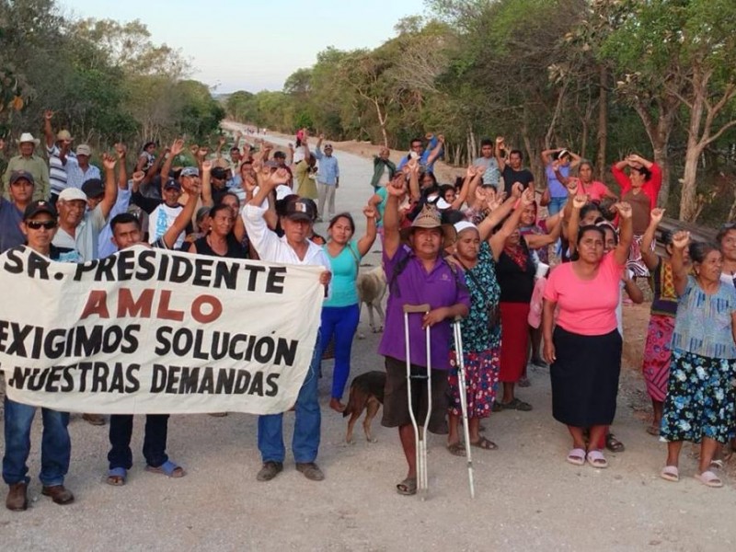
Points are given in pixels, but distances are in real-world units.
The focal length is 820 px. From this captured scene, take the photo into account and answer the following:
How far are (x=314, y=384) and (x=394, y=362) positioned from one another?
0.63 m

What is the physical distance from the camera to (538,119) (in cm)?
2759

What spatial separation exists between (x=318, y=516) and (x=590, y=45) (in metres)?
15.3

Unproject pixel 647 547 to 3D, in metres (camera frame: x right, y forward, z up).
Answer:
(1.66, 4.89, -1.61)

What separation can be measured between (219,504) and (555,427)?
120 inches

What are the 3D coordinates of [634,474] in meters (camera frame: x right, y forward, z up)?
(1.94, 6.00, -1.44)

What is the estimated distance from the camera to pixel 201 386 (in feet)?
18.5

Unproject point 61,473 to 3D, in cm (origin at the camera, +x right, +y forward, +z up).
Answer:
(-198, 533, -128)

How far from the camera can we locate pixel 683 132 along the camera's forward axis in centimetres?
2420

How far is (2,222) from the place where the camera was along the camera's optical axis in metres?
7.00

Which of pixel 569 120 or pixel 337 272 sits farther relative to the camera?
pixel 569 120

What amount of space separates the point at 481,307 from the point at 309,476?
179 cm

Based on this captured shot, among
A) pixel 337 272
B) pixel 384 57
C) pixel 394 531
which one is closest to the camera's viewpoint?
pixel 394 531

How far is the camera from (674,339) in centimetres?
589

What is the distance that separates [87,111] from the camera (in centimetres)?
3012

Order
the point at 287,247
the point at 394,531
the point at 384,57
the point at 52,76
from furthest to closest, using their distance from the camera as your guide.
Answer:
1. the point at 384,57
2. the point at 52,76
3. the point at 287,247
4. the point at 394,531

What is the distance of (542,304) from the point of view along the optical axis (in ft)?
22.1

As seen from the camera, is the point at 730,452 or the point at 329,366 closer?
the point at 730,452

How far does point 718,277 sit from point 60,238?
4.73 metres

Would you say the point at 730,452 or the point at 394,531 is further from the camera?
the point at 730,452

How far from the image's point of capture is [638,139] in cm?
2666

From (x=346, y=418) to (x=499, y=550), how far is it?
8.27 ft

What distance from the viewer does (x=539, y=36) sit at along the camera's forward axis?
75.6ft
